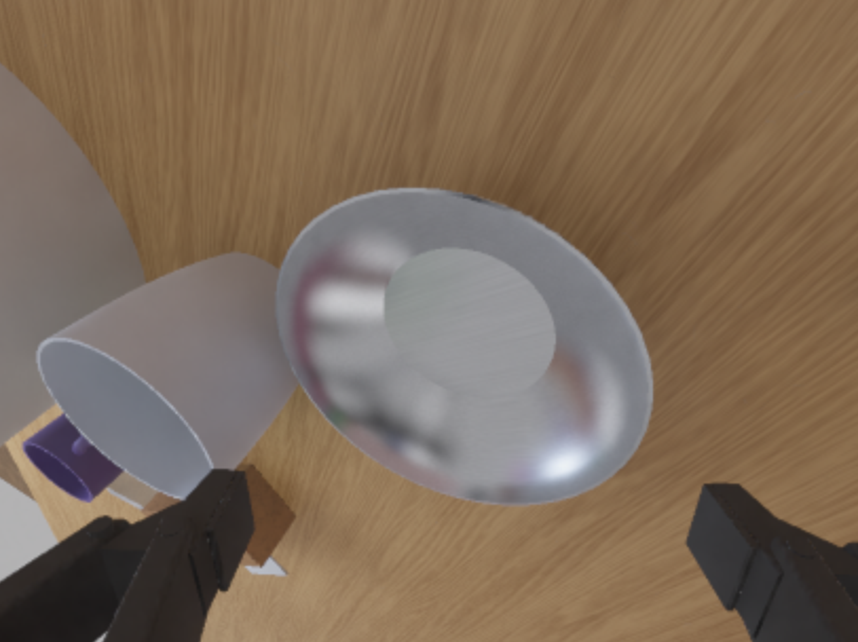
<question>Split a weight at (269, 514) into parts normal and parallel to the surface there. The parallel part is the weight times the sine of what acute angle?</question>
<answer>approx. 90°</answer>
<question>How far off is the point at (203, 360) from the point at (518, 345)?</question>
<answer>approx. 14 cm</answer>
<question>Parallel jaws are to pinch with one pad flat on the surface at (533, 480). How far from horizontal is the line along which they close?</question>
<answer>approx. 36°</answer>
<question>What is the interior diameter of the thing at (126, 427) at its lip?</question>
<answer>approx. 10 cm</answer>
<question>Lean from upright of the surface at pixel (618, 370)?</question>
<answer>approx. 46°</answer>
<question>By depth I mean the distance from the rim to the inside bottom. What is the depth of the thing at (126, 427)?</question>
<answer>approx. 9 cm</answer>
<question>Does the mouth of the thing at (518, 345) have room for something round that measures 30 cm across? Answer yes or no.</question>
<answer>no</answer>
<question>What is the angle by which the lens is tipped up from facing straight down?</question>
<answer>approx. 41°</answer>
